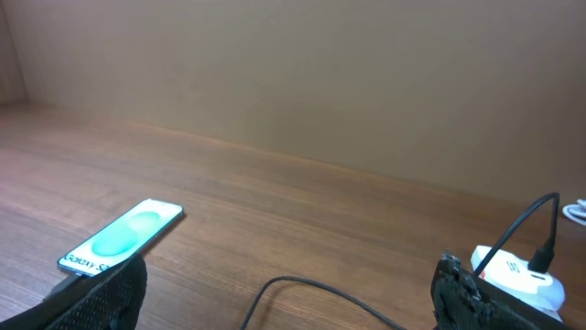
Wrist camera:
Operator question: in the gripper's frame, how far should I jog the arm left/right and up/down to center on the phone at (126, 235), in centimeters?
Left 20.6 centimeters and down 16.2 centimeters.

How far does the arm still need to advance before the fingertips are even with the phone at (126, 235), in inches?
8.9 inches.

